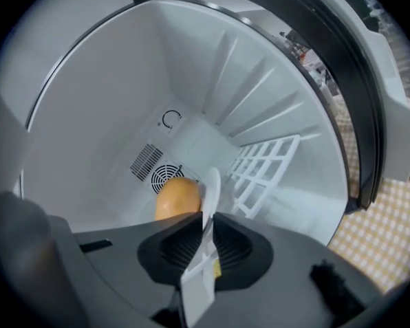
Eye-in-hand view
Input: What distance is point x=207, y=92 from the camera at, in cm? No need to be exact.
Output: 15
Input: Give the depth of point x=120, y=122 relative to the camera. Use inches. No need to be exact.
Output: 6
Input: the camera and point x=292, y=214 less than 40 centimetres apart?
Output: yes
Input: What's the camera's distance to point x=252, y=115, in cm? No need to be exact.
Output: 13
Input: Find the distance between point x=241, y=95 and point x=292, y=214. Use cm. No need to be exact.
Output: 26
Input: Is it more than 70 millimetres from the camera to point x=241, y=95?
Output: yes
